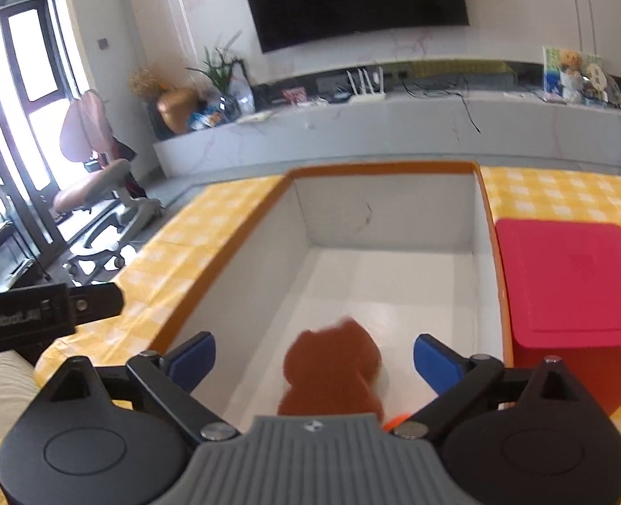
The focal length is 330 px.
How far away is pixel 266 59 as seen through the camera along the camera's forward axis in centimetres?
176.7

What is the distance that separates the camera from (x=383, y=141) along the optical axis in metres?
1.62

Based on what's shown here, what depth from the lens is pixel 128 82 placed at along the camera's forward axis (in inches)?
78.78

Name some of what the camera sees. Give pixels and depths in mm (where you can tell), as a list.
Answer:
- orange-rimmed box (382, 170): 327 mm
- brown bear-shaped sponge (332, 373)

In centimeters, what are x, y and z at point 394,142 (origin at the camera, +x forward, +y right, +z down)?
(160.5, 43.3, -57.7)

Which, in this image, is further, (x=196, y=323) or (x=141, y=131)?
(x=141, y=131)

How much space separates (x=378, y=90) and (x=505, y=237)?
1694 millimetres

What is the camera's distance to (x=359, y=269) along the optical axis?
14.37 inches

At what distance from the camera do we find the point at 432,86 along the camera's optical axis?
1.54 metres

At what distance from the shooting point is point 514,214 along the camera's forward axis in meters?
0.38

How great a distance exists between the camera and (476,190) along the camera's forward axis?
285 mm

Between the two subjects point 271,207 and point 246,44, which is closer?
point 271,207

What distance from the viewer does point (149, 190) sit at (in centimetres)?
225.4

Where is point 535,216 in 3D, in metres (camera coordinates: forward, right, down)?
(0.369, 0.306, -0.051)

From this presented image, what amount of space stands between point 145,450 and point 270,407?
225mm

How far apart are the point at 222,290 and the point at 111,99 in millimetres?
2494

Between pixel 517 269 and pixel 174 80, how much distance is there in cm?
255.5
